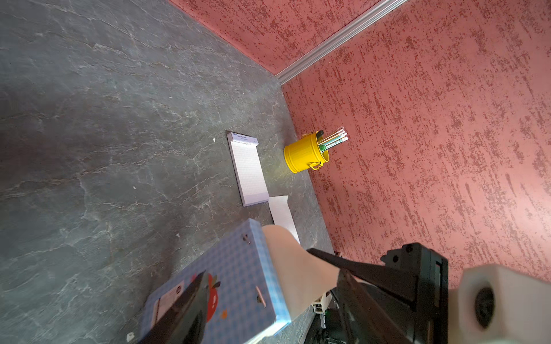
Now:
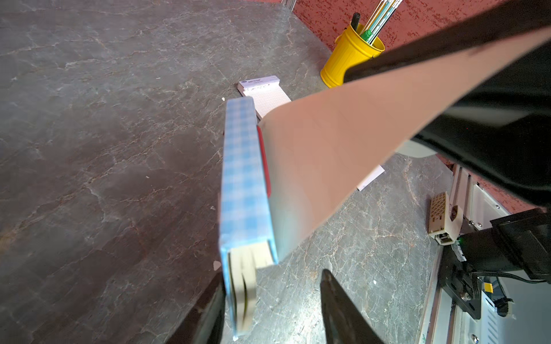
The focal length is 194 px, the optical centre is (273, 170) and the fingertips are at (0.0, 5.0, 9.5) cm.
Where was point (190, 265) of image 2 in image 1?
[145, 283]
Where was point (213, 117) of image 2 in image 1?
[202, 152]
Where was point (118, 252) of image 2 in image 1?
[87, 253]
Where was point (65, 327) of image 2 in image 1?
[13, 317]
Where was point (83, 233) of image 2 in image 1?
[60, 224]
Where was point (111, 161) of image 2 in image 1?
[107, 161]
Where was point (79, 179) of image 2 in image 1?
[72, 167]
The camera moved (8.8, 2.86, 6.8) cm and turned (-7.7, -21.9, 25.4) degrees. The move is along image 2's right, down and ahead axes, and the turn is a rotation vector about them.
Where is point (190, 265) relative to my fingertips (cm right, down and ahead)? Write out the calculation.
Match in image 1: (145, 283)
Lens distortion: small
With the camera's turn undone = (145, 283) rotated by (7.7, 21.9, -25.4) degrees = (279, 262)
Disparity in x = 279 - 190 = 89 px
Pixels from centre = 279 - 273 = 6 px
Depth = (focal length * move right - pixels from centre * move ahead) / disparity = (194 * 8.8 - 6 * 6.8) / 89 = (1707.2 - 40.8) / 89 = 1666.4 / 89 = 18.7 cm
Right of the camera: about -8.1 cm
Down from the camera: about 8.6 cm
From the fingertips = (right, down, depth) - fingertips = (-8.1, 8.6, 18.7) - (0.0, 5.0, 9.5) = (-8.1, 3.6, 9.2) cm
Would the fingertips close on that exact spot? no
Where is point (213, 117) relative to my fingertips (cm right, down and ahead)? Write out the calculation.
Match in image 1: (202, 152)
Lens distortion: small
With the camera's turn undone = (202, 152) rotated by (7.7, 21.9, -25.4) degrees = (270, 143)
Disparity in x = 270 - 213 = 57 px
Pixels from centre = 270 - 273 = -3 px
Depth = (focal length * move right - pixels from centre * move ahead) / disparity = (194 * 8.8 - (-3) * 6.8) / 57 = (1707.2 - (-20.4)) / 57 = 1727.6 / 57 = 30.3 cm
Right of the camera: about -9.4 cm
Down from the camera: about -7.9 cm
From the fingertips = (right, down, depth) - fingertips = (-9.4, -7.9, 30.3) - (0.0, 5.0, 9.5) = (-9.4, -12.9, 20.8) cm
Would the fingertips close on that exact spot? no
